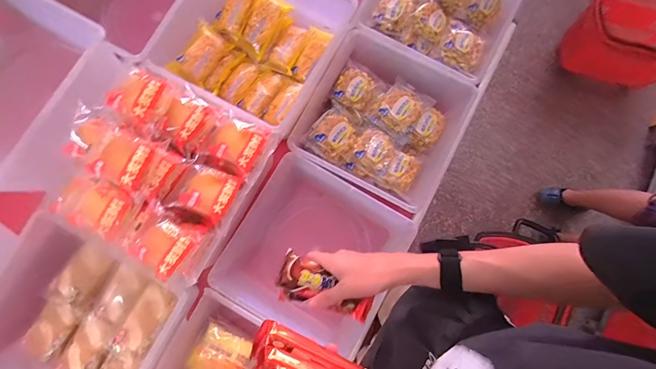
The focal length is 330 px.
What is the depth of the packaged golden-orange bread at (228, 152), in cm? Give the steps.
Endpoints: (207, 136), (259, 156)
Real span ≈ 9.4 cm
Span in the image = √((259 - 207)² + (156 - 136)²) = 56 px
Distance from the camera = focal length × real span / span in the image = 330 × 9.4 / 56 = 55.4 cm
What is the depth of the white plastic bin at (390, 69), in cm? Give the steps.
Endpoints: (315, 87), (452, 157)
Real span ≈ 33.3 cm
Span in the image = √((452 - 315)² + (157 - 87)²) = 154 px
Distance from the camera = focal length × real span / span in the image = 330 × 33.3 / 154 = 71.4 cm
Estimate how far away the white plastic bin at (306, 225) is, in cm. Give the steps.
Endpoints: (242, 221), (382, 301)
Real span ≈ 34.2 cm
Span in the image = √((382 - 242)² + (301 - 221)²) = 161 px
Distance from the camera = focal length × real span / span in the image = 330 × 34.2 / 161 = 70.1 cm
